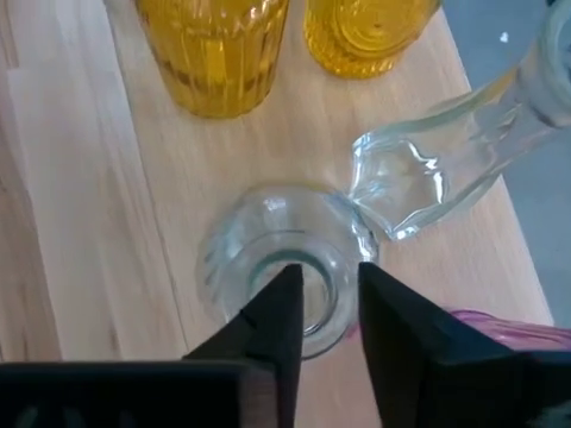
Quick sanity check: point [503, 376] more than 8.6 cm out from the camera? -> no
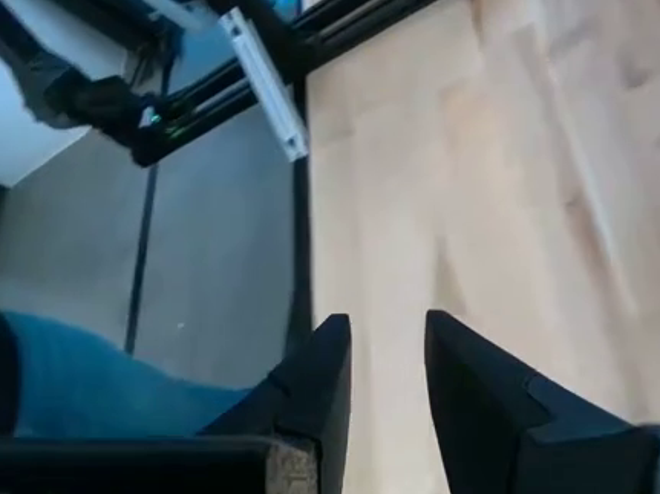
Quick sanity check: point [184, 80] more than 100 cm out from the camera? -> yes
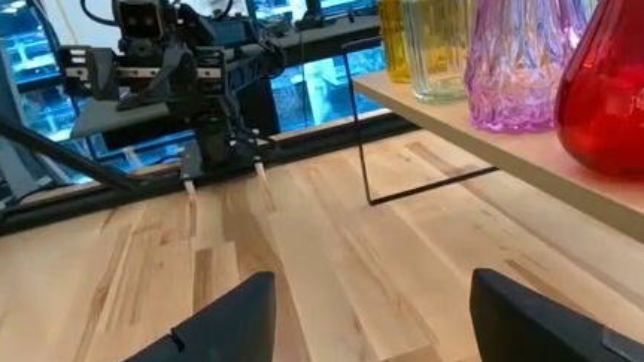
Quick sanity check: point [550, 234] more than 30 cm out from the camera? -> yes
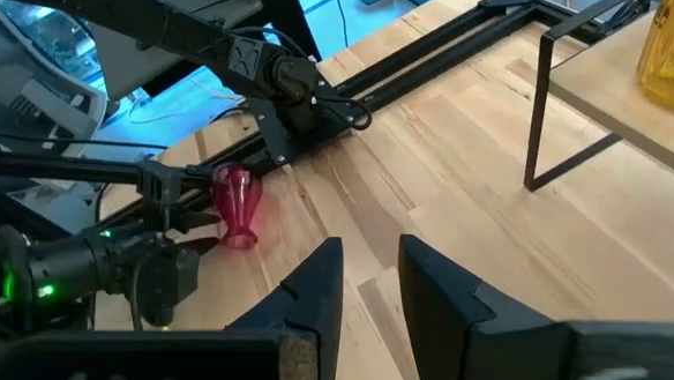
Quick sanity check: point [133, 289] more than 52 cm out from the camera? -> no
